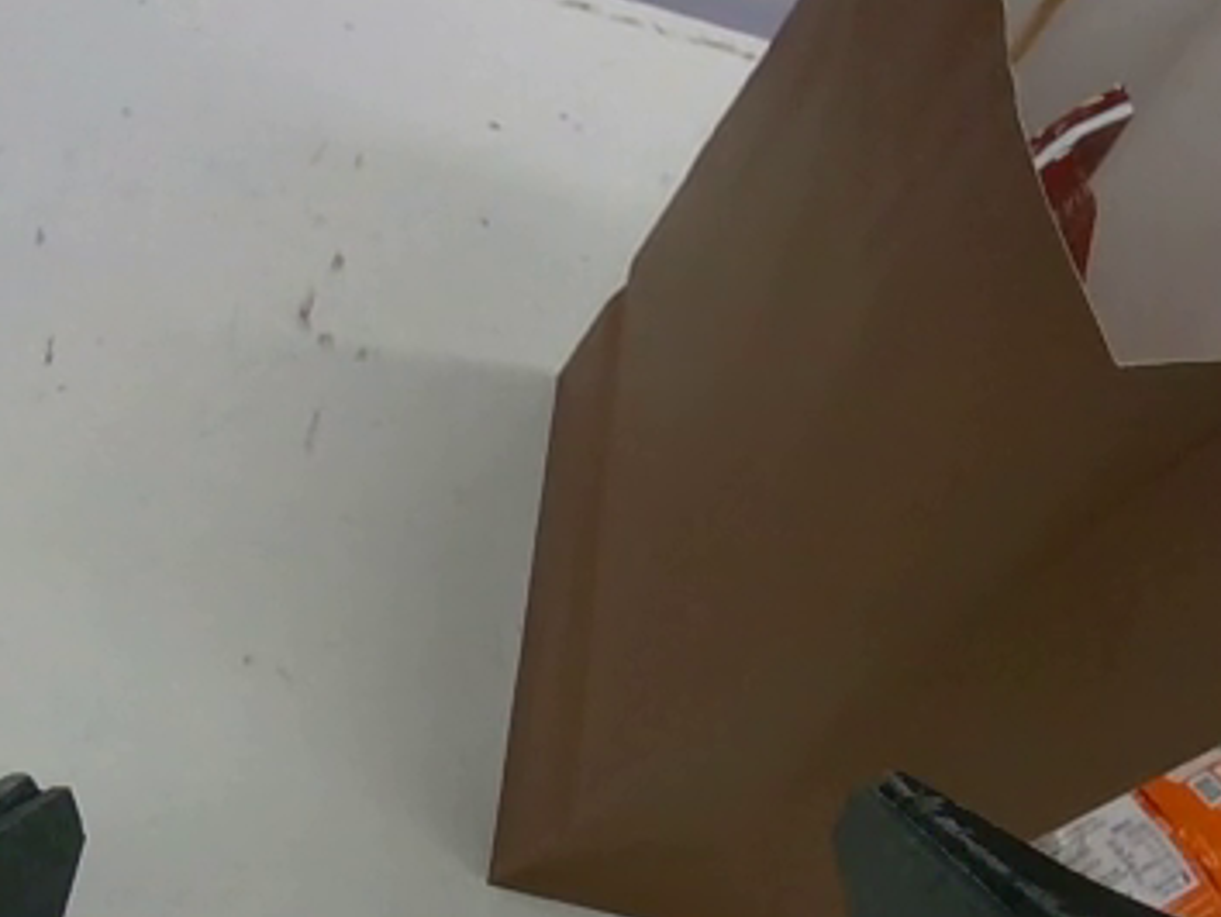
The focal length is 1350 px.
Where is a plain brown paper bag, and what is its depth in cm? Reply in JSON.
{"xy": [901, 501], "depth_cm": 25.5}
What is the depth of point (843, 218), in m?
0.291
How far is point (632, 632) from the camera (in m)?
0.362
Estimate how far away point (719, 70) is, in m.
0.641
